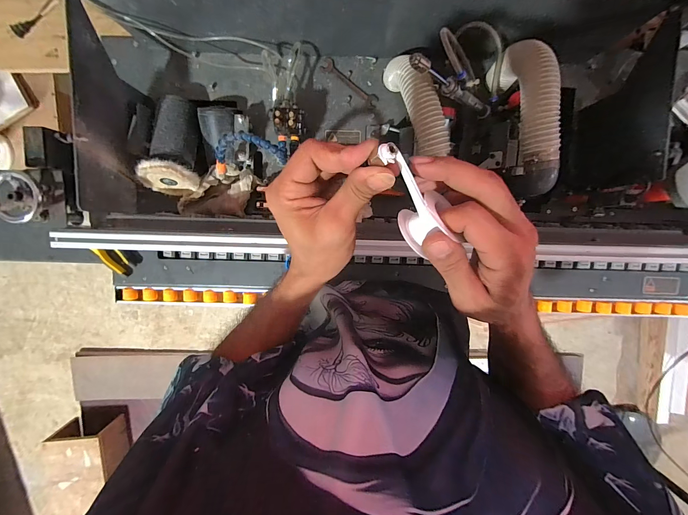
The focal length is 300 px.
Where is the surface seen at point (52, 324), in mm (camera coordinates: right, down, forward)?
(-1470, 337, 1497)

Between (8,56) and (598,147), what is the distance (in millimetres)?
1350

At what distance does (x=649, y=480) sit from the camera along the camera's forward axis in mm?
256

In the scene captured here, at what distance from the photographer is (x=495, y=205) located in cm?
21.0

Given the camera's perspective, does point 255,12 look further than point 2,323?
No

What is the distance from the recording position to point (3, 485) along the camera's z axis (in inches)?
63.37

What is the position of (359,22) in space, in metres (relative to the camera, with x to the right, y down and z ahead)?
(0.031, -0.464, 0.584)

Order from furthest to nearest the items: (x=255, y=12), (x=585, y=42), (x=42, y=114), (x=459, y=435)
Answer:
(x=42, y=114), (x=585, y=42), (x=255, y=12), (x=459, y=435)

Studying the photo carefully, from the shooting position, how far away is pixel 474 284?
0.740 feet

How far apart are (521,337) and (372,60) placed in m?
0.603

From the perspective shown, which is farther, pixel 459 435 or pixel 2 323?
pixel 2 323

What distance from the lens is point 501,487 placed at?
0.598 ft

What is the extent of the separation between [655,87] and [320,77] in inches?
22.85

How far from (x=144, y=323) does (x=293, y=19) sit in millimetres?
1500

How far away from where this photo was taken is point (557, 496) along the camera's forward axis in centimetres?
18.7

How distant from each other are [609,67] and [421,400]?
0.780 m

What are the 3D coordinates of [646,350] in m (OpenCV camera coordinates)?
(1.463, 0.451, 1.437)

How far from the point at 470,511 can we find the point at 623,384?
6.314ft

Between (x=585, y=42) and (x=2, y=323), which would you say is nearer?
(x=585, y=42)

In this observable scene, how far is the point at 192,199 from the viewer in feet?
1.969

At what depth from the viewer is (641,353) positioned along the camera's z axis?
4.736 ft

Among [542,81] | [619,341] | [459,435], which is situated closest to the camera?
[459,435]

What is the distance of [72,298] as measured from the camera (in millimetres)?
1488
